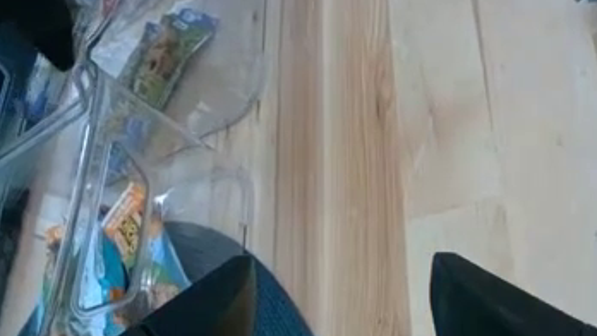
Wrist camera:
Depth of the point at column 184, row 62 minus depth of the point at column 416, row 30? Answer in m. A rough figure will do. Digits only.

0.12

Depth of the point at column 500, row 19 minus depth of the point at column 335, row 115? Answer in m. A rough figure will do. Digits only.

-0.05

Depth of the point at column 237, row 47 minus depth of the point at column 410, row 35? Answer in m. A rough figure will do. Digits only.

0.10

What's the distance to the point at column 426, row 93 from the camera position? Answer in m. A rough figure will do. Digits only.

0.26

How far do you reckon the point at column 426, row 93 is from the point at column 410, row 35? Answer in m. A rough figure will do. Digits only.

0.04

